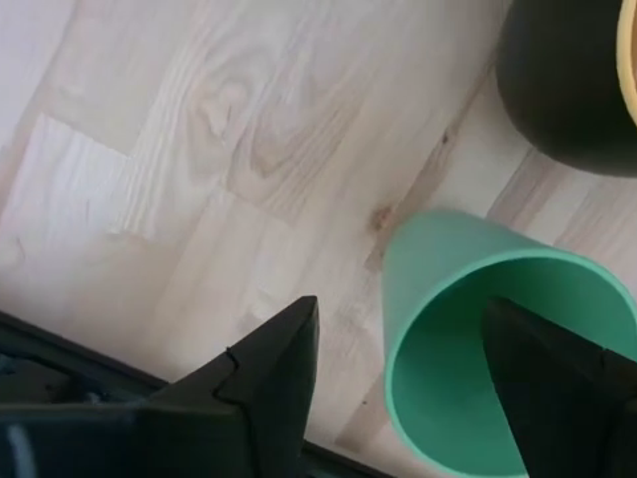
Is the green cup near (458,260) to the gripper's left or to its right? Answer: right
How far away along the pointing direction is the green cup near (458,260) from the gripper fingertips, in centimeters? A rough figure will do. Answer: 3
